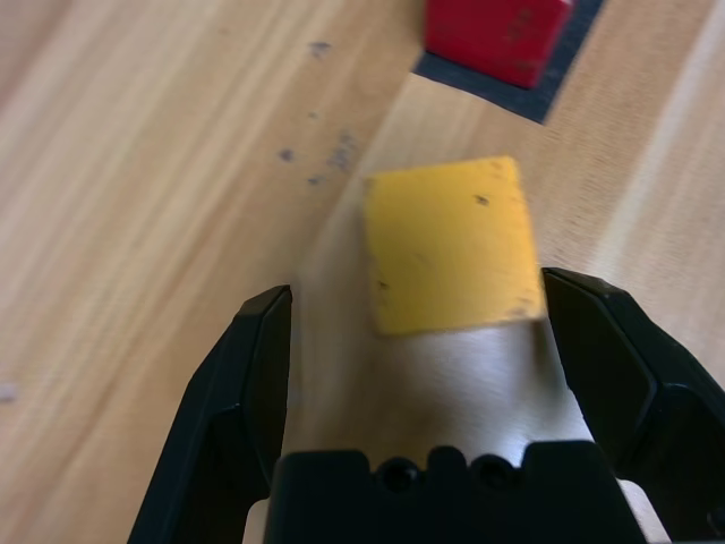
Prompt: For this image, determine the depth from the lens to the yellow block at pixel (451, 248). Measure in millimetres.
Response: 117 mm

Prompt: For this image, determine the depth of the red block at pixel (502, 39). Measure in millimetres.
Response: 138 mm

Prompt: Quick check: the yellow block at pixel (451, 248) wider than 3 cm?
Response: yes

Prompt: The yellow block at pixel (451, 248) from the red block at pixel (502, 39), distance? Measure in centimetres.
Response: 7.2 cm

